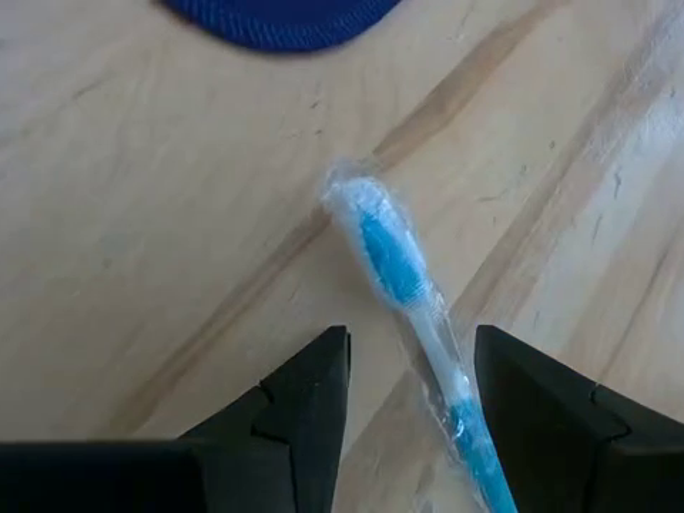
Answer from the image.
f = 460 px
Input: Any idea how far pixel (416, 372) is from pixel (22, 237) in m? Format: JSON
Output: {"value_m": 0.09}
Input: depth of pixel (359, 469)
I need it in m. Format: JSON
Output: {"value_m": 0.11}
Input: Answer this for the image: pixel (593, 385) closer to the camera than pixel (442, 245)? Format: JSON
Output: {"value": true}
